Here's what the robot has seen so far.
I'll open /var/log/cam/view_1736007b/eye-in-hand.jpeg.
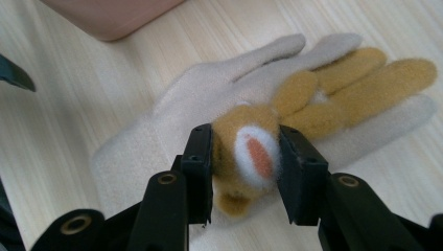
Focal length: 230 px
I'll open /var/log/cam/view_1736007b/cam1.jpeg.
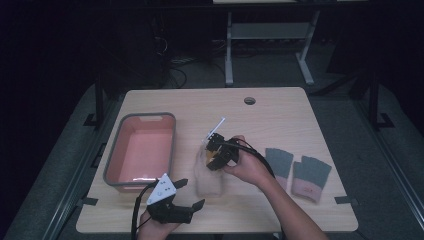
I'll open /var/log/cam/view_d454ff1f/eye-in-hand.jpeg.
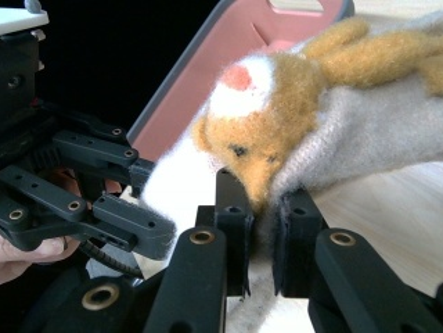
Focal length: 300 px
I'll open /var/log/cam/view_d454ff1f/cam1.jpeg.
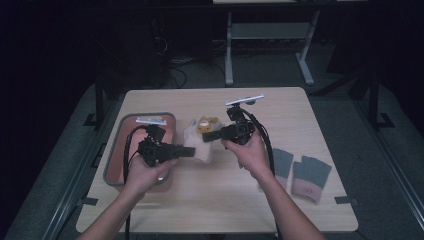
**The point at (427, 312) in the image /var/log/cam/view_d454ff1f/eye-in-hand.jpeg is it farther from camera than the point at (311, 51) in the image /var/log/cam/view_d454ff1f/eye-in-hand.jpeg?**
no

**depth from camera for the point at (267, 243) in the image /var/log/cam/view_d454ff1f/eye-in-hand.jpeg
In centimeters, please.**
9.2 cm

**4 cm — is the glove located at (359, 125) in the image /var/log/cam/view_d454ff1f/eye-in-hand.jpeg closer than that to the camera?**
no

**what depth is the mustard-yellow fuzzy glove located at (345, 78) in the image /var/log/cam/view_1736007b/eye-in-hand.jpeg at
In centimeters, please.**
10.1 cm

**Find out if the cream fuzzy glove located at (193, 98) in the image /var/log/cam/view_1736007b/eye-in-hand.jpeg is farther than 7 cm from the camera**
yes

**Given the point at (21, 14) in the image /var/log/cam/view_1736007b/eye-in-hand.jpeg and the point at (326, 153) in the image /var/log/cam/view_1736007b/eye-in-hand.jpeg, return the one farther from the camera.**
the point at (21, 14) in the image /var/log/cam/view_1736007b/eye-in-hand.jpeg

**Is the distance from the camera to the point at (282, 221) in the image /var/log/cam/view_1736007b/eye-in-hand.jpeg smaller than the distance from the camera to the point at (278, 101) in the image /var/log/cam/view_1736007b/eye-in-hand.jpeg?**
no

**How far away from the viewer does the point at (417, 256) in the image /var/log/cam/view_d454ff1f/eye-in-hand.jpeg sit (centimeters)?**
21.7 cm

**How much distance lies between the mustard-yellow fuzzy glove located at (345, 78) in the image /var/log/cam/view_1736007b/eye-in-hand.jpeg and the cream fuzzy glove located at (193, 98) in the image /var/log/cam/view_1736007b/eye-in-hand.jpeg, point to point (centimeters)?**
7.0 cm

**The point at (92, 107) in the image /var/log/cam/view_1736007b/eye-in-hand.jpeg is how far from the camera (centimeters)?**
18.5 cm

